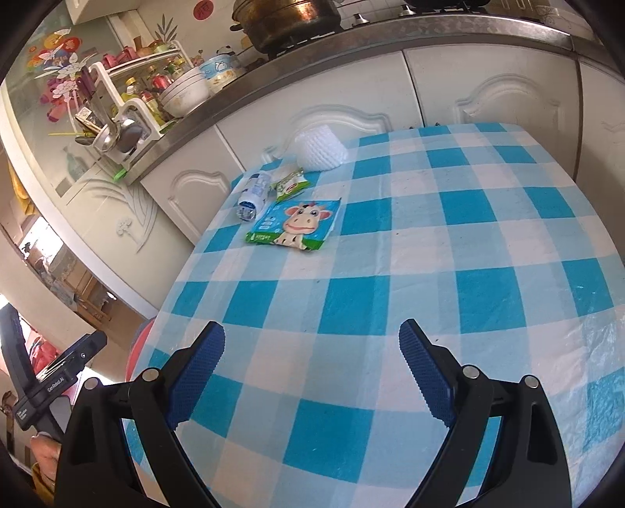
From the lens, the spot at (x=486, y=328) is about 5.3 in away.
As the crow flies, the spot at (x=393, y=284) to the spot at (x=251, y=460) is 7.3 in.
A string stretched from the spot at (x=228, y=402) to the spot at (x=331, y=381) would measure 3.8 in.
